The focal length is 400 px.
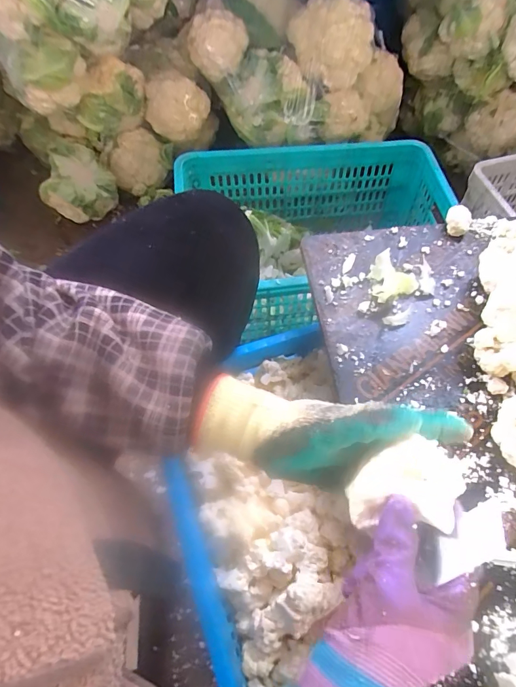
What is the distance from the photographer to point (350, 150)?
834mm

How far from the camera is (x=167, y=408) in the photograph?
1.005ft

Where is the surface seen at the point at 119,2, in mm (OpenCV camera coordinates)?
(-313, -795, 1010)

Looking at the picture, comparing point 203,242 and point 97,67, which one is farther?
point 97,67

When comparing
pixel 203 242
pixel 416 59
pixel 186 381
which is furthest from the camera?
pixel 416 59

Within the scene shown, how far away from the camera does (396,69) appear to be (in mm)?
1026

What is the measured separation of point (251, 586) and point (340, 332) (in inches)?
12.68

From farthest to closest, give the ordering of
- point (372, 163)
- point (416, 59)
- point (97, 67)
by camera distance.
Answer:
point (97, 67) → point (416, 59) → point (372, 163)

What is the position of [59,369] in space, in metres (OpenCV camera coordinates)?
(-0.139, 0.020, 0.304)

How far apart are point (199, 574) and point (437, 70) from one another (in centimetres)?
121.1

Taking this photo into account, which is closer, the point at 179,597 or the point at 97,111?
the point at 179,597

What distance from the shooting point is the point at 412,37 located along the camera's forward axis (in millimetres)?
1007

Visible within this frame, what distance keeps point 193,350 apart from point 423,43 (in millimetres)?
1096

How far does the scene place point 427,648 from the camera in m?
0.214

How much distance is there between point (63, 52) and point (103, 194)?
304 mm

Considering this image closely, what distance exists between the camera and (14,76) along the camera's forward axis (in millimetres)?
1007

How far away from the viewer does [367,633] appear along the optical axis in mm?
221

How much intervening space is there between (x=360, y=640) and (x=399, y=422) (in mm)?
131

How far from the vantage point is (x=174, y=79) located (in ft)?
3.754

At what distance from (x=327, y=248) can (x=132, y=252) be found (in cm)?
27.9

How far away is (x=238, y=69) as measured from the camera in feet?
3.501

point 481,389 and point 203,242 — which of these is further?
point 481,389

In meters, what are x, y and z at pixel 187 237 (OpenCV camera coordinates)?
(-0.062, -0.097, 0.387)
